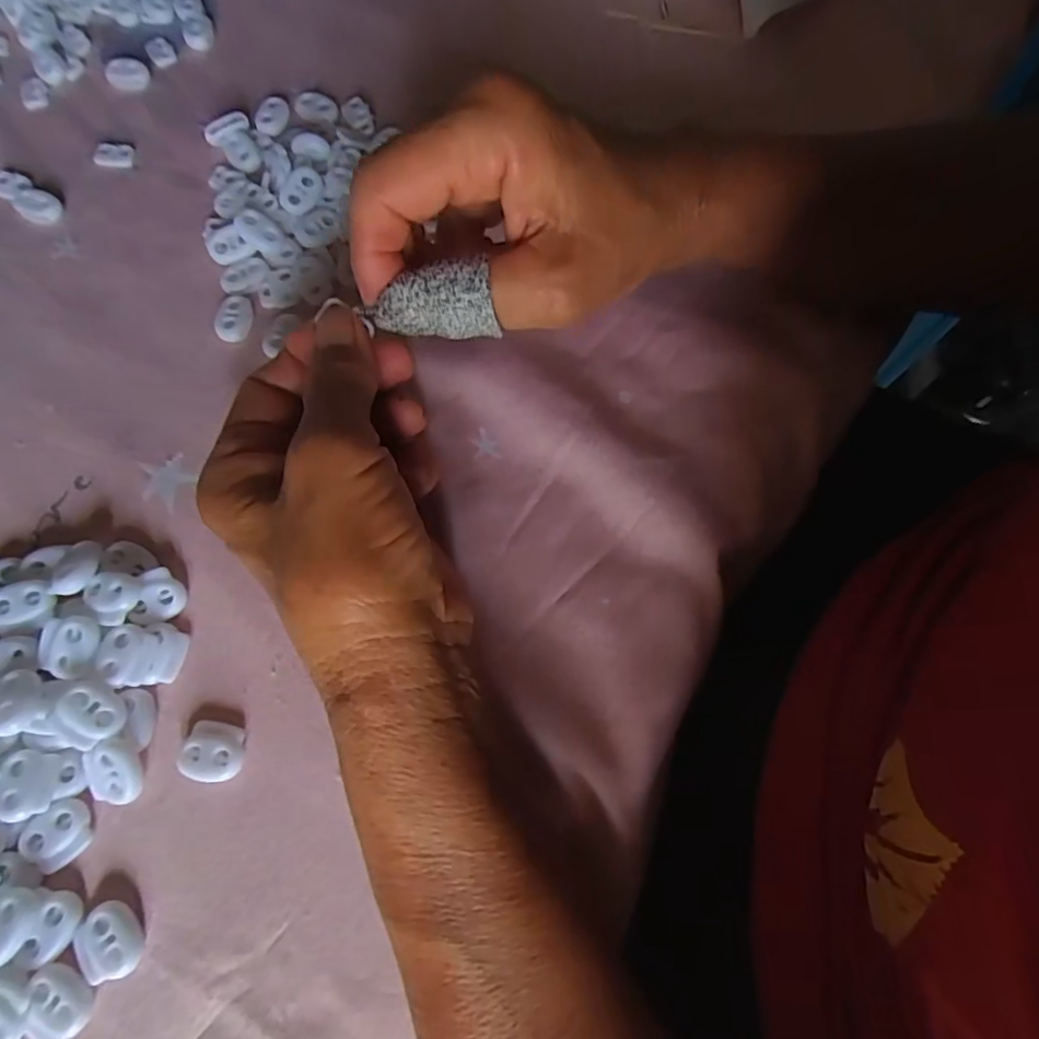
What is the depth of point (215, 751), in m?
0.218
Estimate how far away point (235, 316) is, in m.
0.278
